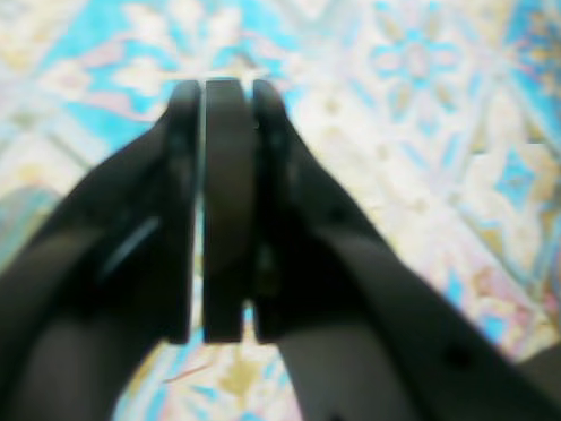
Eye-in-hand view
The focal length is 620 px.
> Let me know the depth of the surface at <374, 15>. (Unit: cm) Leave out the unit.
26.7
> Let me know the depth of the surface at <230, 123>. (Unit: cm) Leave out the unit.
10.0
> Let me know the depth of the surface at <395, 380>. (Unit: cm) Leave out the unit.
6.6
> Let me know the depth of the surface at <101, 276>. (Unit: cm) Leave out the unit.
7.9
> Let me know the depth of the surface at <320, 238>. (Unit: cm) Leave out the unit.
8.3
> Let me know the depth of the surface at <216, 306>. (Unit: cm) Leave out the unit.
10.0
